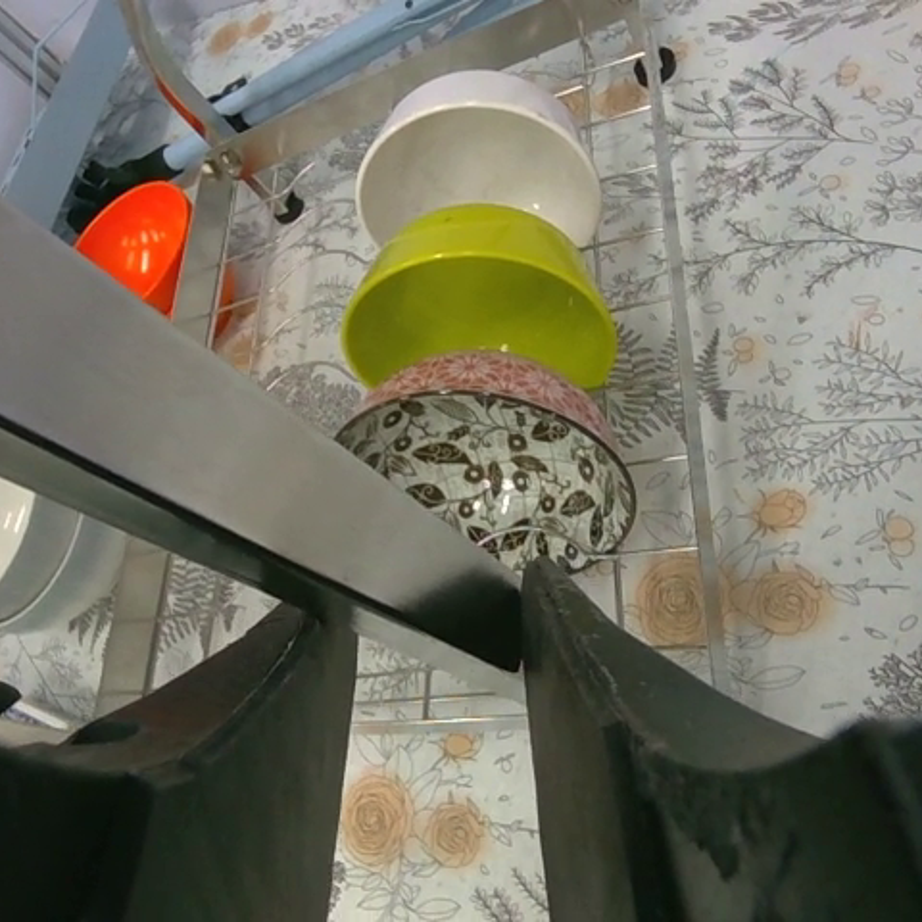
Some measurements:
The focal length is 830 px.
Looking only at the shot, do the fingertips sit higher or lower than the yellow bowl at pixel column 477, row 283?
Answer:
The fingertips are lower in the shot.
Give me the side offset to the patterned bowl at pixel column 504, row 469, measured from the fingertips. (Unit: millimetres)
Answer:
Something like 22 mm to the right.
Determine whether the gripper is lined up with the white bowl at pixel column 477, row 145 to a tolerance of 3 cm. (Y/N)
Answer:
N.
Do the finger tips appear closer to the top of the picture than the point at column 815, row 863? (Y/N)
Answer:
Y.
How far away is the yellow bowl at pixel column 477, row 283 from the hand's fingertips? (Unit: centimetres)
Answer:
Estimated at 19.6 cm.
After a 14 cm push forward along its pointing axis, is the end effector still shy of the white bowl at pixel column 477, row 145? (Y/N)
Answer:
Y.
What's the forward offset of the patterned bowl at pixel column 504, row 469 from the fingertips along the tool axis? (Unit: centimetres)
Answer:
Something like 10.3 cm.
